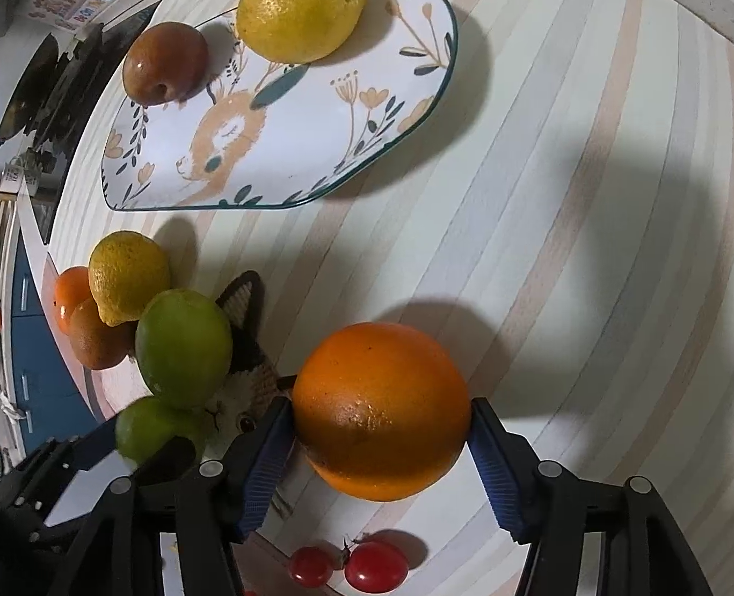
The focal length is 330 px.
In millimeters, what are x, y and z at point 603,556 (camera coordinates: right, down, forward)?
(57, 61, 45)

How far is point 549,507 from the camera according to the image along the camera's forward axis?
53mm

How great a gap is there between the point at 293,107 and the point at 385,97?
0.05 m

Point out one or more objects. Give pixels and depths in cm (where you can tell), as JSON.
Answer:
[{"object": "patterned plate", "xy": [296, 131], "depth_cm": 15.2}, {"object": "lemon", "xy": [298, 10]}, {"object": "reddish-brown fruit", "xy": [165, 64]}]

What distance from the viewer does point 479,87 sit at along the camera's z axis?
0.13m

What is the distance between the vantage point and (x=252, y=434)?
0.279 ft

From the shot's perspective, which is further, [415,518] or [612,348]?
[415,518]

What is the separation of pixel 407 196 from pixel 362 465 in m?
0.11

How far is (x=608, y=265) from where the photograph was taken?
11.1 cm

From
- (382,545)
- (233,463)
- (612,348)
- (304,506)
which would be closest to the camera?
(233,463)

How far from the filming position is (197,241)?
18.4cm

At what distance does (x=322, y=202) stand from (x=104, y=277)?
0.13 meters

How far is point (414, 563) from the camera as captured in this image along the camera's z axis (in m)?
0.13

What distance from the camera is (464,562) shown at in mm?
125

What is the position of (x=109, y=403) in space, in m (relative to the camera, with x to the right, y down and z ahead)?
(-0.244, 0.094, 0.230)

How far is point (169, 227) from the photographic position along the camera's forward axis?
195 mm

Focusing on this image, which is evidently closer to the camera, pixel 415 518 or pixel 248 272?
pixel 415 518

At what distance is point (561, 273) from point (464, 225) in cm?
4.5
